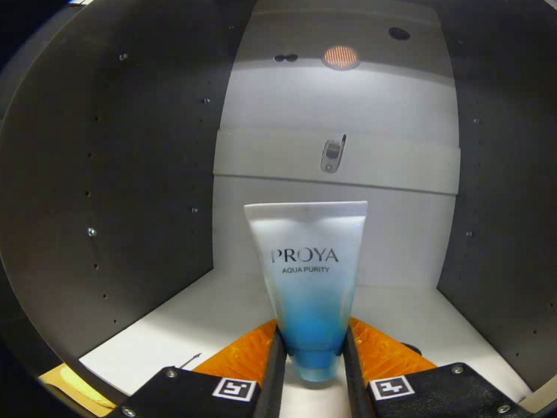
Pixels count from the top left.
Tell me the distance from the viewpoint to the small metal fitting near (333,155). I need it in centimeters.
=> Somewhere near 29.9 cm.
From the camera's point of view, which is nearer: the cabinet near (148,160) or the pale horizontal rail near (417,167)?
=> The nearer one is the cabinet.
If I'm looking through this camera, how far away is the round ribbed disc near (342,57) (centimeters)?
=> Somewhere near 28.8 cm.
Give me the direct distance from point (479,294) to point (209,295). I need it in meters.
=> Estimated: 0.314 m.
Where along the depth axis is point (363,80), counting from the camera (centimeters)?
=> Close to 28.4 cm.
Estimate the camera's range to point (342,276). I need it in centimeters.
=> Maybe 9.5 cm.
